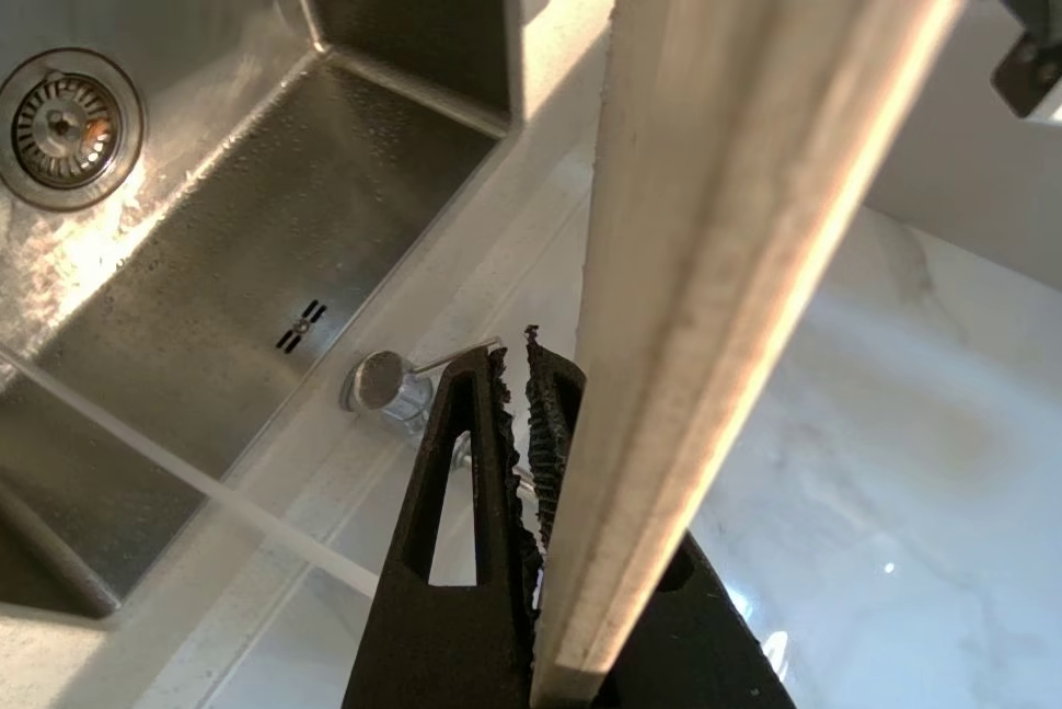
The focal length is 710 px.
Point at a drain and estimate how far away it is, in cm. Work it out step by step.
Location: (66, 111)
Edges: (66, 49), (66, 209)
Size in the image = 209 - 49 = 160 px
True size ~ 10.5 cm
Distance from the camera = focal length * true size / size in the image = 710 * 10.5 / 160 = 46.6 cm
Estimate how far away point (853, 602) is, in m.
0.527
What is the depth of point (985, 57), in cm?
50.0
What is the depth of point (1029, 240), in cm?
59.9
